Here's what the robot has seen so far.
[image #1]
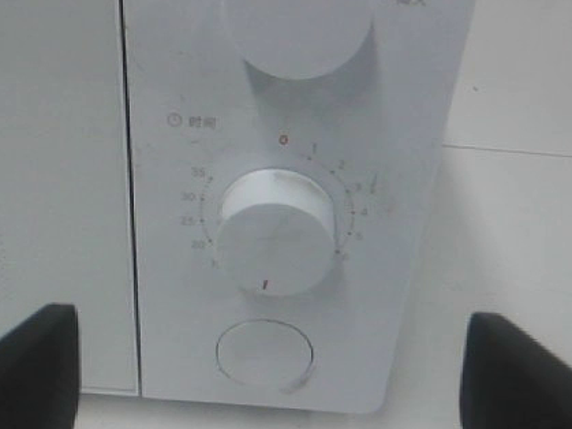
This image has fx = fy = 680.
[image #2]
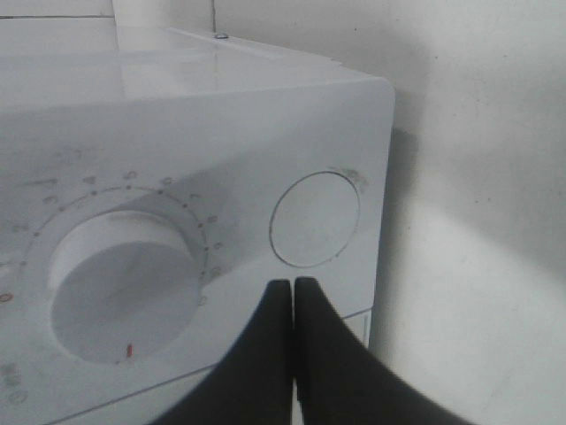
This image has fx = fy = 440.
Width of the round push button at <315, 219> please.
Just about 1.4 inches.
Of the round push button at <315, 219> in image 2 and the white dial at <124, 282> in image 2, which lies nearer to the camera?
The white dial is closer.
